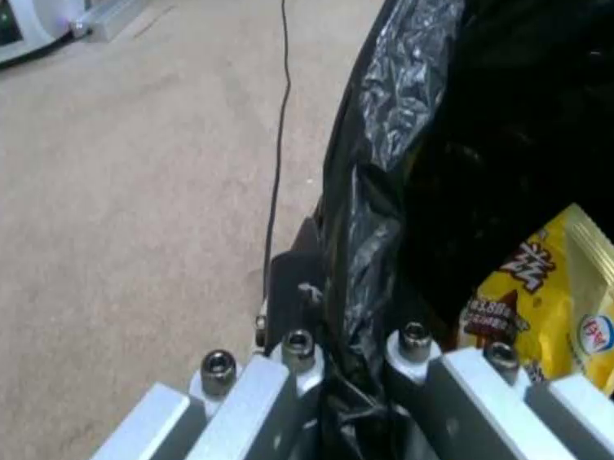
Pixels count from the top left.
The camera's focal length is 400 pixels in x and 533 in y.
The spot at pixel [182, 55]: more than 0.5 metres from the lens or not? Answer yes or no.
Yes

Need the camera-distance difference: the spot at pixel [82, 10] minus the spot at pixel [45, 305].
About 0.635 metres

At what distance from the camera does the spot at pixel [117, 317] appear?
About 0.511 metres

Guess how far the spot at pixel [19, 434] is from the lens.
About 0.416 metres

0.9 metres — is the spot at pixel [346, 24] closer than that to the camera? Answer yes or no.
No

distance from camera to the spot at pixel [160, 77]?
About 0.956 metres

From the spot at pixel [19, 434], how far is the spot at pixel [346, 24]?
About 0.990 metres

